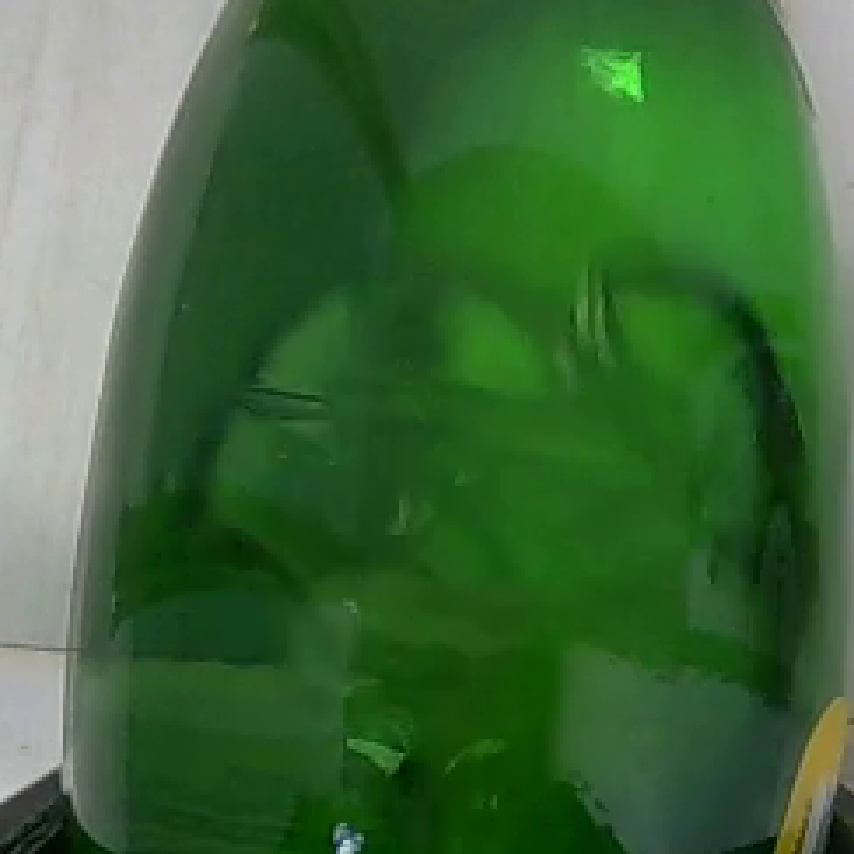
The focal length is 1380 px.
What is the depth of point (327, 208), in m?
0.10
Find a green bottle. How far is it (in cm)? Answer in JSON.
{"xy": [460, 673], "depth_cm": 9.3}
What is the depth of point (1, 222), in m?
0.16
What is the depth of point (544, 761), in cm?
9.3
